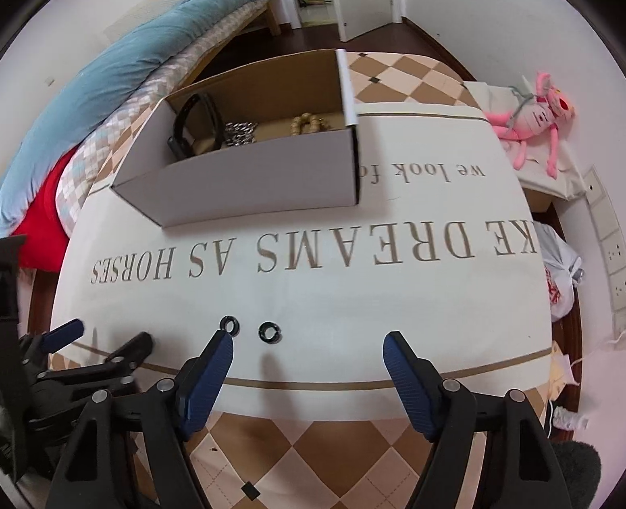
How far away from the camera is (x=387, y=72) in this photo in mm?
242

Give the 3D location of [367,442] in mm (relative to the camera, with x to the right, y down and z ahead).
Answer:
(33, 110, 113)

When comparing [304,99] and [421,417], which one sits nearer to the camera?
[421,417]

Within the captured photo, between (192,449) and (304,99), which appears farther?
(304,99)

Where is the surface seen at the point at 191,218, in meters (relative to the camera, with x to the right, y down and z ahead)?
(-0.101, -0.031, 0.189)

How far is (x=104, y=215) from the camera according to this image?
0.783 feet

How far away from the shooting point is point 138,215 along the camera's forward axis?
0.716ft

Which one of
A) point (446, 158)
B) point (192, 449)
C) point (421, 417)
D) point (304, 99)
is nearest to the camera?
point (421, 417)

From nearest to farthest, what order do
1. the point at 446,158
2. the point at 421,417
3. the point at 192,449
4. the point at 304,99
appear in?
the point at 421,417 < the point at 192,449 < the point at 446,158 < the point at 304,99

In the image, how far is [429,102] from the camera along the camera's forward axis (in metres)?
0.209

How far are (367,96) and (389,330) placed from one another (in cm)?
23.2

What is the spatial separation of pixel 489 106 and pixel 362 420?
84.9 cm

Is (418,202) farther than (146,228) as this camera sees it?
No

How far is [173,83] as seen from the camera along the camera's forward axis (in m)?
0.465

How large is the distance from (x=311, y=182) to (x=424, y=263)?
88mm

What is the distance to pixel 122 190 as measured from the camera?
141 millimetres

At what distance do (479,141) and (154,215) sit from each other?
0.994ft

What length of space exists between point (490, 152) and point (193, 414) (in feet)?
0.904

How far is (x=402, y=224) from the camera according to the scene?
16.1 cm

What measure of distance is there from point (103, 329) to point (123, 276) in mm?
60

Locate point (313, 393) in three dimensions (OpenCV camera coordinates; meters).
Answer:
(0.001, 0.082, 0.131)

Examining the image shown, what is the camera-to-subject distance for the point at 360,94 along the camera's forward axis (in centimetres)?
22.7

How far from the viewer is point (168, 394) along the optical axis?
62 millimetres
